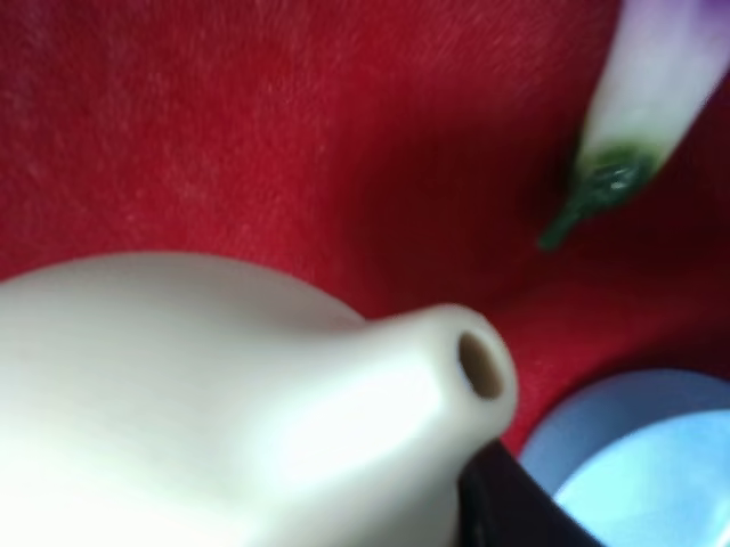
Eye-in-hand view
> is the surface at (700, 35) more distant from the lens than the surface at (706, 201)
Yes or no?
no
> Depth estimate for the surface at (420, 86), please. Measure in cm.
23.3
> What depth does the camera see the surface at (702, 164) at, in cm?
24.3
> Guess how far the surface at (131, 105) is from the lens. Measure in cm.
23.2
